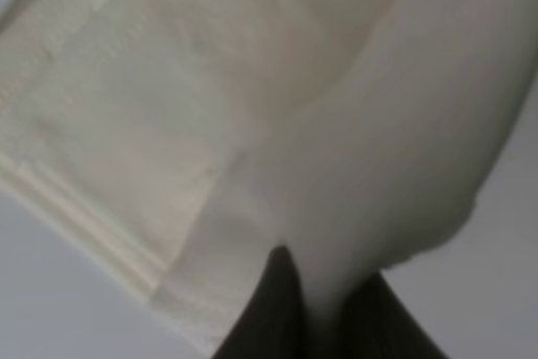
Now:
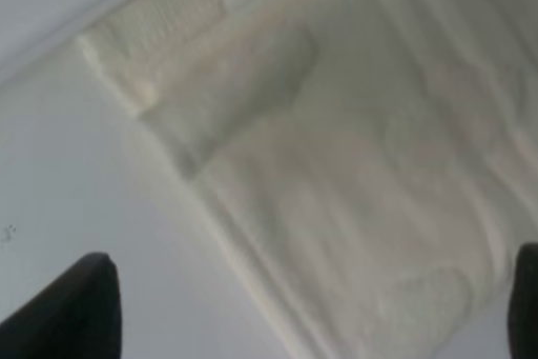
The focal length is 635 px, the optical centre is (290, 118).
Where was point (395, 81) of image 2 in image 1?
[239, 73]
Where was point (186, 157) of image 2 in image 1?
[57, 207]
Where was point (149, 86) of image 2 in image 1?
[1, 152]
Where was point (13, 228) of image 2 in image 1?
out of view
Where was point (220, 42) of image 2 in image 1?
[56, 90]
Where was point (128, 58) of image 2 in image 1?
out of view
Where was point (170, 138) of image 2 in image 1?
[36, 194]
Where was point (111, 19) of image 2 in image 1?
out of view
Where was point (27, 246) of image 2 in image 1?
out of view
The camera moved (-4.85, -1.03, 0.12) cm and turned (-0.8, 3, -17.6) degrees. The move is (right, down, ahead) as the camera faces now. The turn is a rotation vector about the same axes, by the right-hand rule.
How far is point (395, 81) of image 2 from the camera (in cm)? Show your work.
Match in image 1: (239, 73)
Lens distortion: small
Without the rotation = (239, 73) rotated by (0.8, -3, 17.6) degrees = (223, 45)
Shift in x = 223 - 395 = -172 px
Pixels from centre = 223 - 290 = -67 px
Depth = (focal length * move right - pixels from centre * move ahead) / shift = (635 * (-4.85) - (-67) * 0.12) / (-172) = (-3079.75 - (-8.04)) / (-172) = -3071.71 / (-172) = 17.9 cm
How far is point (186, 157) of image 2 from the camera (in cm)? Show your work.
Match in image 1: (57, 207)
Lens distortion: small
Without the rotation = (57, 207) rotated by (0.8, -3, 17.6) degrees = (4, 119)
Shift in x = 4 - 186 = -182 px
Pixels from centre = 4 - 290 = -286 px
Depth = (focal length * move right - pixels from centre * move ahead) / shift = (635 * (-4.85) - (-286) * 0.12) / (-182) = (-3079.75 - (-34.32)) / (-182) = -3045.43 / (-182) = 16.7 cm
